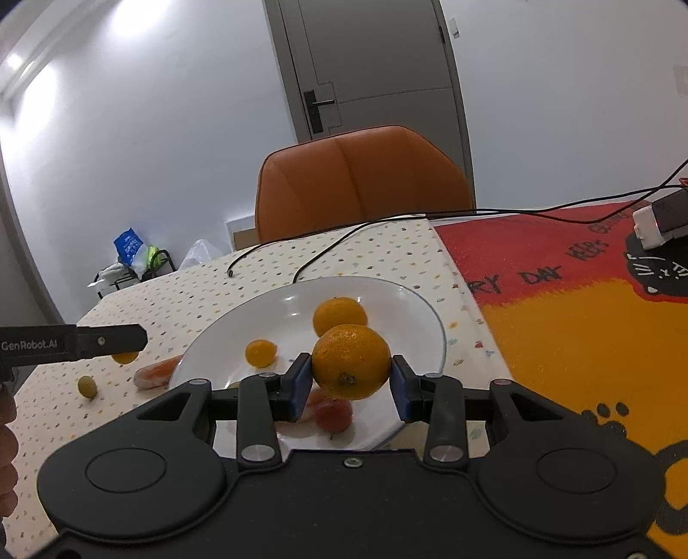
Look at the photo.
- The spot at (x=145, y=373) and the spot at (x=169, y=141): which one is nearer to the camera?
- The nearer one is the spot at (x=145, y=373).
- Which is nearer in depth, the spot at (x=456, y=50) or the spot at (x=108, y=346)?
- The spot at (x=108, y=346) sits closer.
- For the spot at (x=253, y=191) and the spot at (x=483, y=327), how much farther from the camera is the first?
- Roughly 143.6cm.
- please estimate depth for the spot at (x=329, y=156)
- The spot at (x=329, y=156) sits about 67.9cm away.
